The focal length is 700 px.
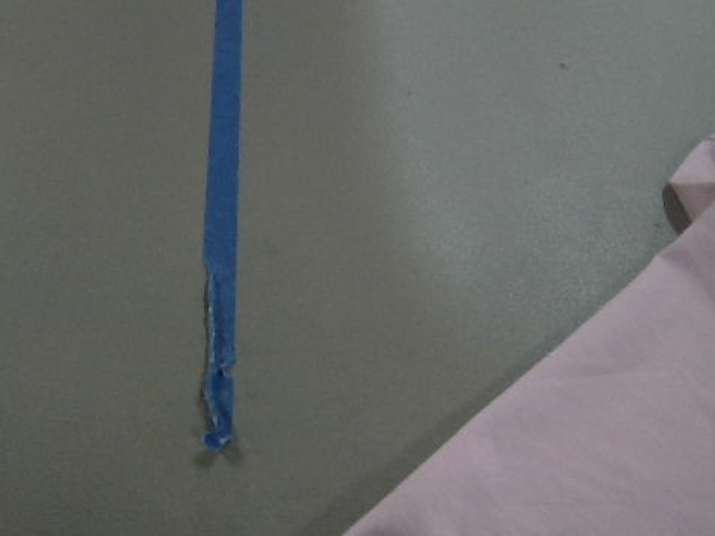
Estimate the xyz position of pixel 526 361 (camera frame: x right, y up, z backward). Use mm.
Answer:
(47, -26, -198)

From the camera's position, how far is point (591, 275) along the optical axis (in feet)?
0.703

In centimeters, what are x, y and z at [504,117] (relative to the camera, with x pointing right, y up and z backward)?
(5.0, 5.2, -24.5)

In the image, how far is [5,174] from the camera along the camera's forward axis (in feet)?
0.714

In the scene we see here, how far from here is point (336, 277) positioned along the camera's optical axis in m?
0.207

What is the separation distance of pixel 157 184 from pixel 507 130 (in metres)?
0.117

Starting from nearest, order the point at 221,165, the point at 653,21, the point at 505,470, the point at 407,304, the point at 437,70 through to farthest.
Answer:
the point at 505,470
the point at 407,304
the point at 221,165
the point at 437,70
the point at 653,21

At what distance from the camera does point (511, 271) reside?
0.212m

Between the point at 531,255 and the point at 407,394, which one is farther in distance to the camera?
the point at 531,255

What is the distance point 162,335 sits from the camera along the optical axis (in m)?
0.193

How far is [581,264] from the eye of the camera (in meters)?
0.216

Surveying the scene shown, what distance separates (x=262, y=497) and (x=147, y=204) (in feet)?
0.318

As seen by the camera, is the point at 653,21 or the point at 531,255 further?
the point at 653,21

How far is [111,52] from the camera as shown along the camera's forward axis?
0.814 feet

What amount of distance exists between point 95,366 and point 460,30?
0.579 feet

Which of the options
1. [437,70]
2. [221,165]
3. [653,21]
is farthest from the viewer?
[653,21]

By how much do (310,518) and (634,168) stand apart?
155 millimetres

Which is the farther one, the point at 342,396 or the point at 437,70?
the point at 437,70

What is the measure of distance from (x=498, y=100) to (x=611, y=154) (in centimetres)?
4.3

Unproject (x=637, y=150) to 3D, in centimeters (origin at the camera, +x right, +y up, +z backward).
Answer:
(9.4, 4.0, -24.1)

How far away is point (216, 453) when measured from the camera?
0.177m

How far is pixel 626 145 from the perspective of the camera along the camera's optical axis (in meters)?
0.242

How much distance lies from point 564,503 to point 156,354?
113mm
